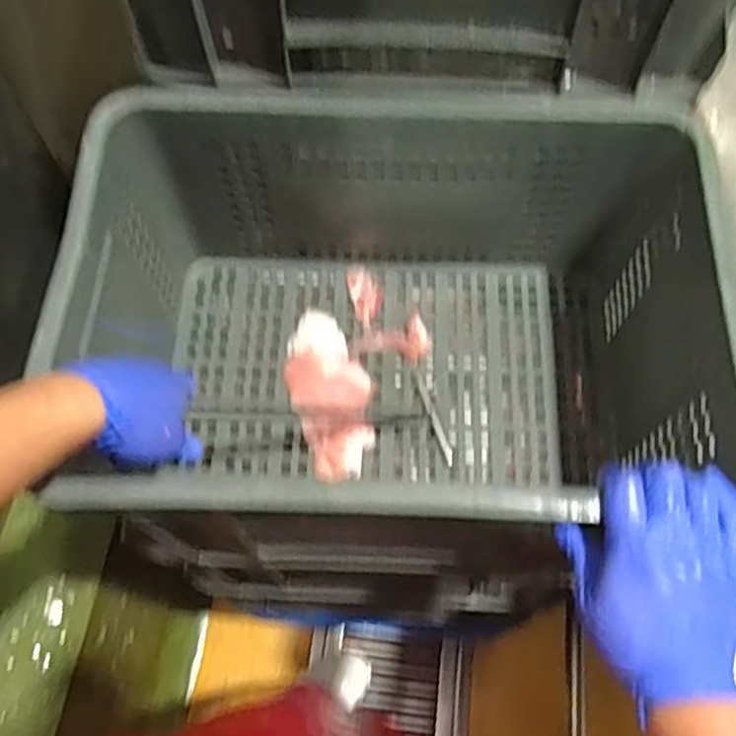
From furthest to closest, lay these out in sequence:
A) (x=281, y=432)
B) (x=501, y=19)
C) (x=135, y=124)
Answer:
(x=281, y=432)
(x=135, y=124)
(x=501, y=19)

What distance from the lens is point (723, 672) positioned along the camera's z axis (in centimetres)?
41.4

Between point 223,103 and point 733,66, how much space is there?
0.64 metres

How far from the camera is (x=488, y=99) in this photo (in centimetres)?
58.7

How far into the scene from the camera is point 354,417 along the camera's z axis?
0.72 metres

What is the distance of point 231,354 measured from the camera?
0.77 metres

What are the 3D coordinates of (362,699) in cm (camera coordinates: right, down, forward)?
(-1.0, 60.6, 127.9)

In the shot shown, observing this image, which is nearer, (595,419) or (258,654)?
(595,419)

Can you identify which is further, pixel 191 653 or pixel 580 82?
pixel 191 653

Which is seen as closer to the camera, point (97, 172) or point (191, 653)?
point (97, 172)

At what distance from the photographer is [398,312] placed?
78.6 cm

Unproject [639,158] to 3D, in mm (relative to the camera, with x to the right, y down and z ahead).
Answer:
(238, -183, 610)

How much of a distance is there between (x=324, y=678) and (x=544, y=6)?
3.869 feet

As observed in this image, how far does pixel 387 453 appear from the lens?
0.72m

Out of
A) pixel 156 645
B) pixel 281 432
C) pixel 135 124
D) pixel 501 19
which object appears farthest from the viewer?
pixel 156 645

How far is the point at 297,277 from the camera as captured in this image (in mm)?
807

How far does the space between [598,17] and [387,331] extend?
36.2 cm

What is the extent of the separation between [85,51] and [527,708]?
1275mm

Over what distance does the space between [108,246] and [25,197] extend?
1.154 ft

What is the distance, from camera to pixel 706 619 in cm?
41.8

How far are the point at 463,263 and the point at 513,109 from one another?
24.5 cm

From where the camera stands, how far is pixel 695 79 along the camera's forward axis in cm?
59.9

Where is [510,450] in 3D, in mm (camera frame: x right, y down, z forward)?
(148, 85, 725)
